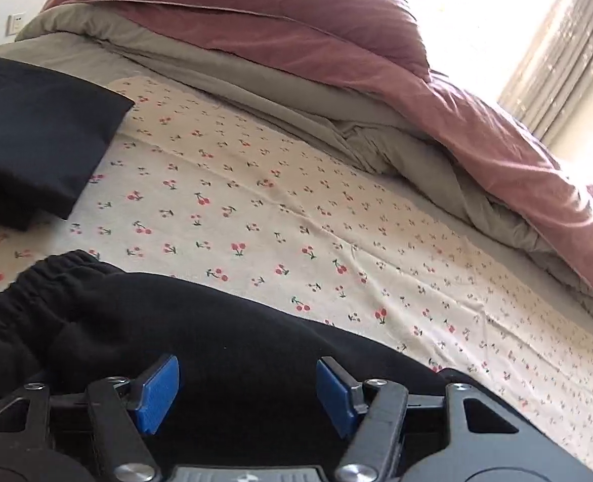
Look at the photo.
**What's the camera depth reading for the spot at (486,319)? Measure in centimetres. Roughly is fine.**
44 cm

**How long would a straight line from the spot at (518,40) to the spot at (486,319) be? Measure in centimetres. Roughly is fine.**
231 cm

**Tell me if the spot at (255,208) is beyond 91 cm from the camera.**
no

